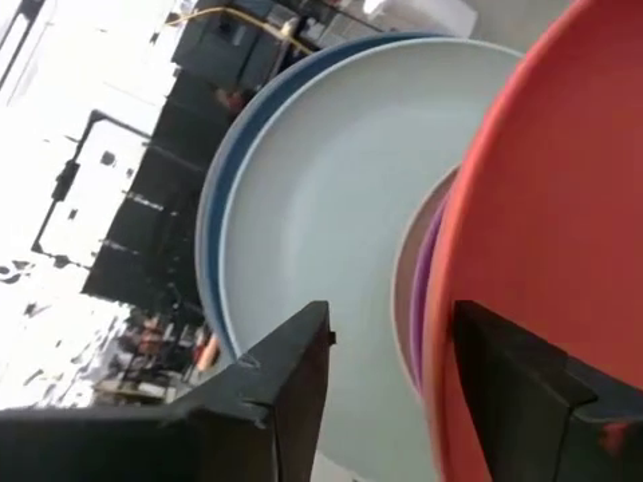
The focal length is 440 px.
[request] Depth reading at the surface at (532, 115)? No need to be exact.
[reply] about 11 centimetres
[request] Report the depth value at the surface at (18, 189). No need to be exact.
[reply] about 274 centimetres
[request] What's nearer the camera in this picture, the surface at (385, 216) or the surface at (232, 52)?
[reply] the surface at (385, 216)
